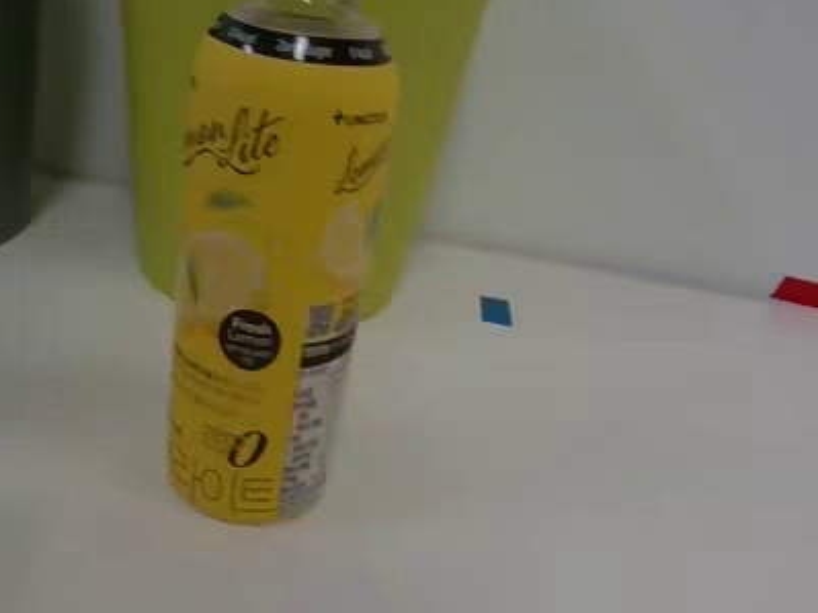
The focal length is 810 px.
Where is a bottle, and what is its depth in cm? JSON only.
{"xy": [290, 130], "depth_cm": 21.4}
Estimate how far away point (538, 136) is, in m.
0.53
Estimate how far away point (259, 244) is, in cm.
23.4
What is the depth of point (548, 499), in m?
0.35
